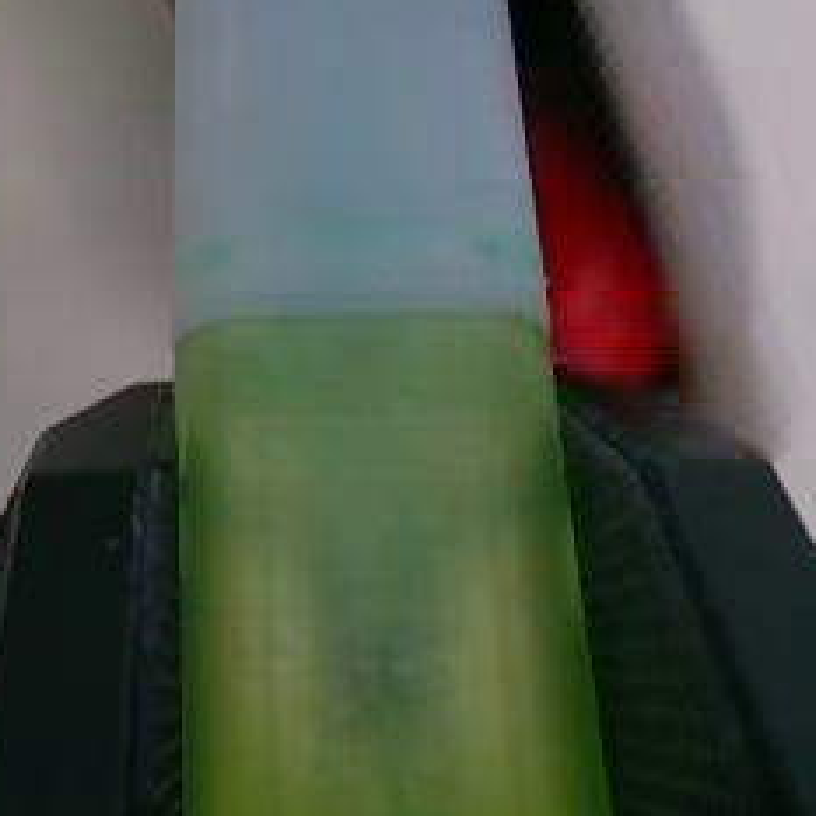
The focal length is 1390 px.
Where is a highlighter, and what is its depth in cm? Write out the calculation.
Pixel: (358, 313)
Edge pixels: (176, 231), (533, 219)
Size in the image = √((533 − 176)² + (231 − 219)²) = 357 px
True size ≈ 2.4 cm
Distance = focal length × true size ÷ size in the image = 1390 × 2.4 ÷ 357 = 9.3 cm
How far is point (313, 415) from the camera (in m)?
0.083
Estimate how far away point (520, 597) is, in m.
0.079
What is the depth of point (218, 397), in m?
0.083
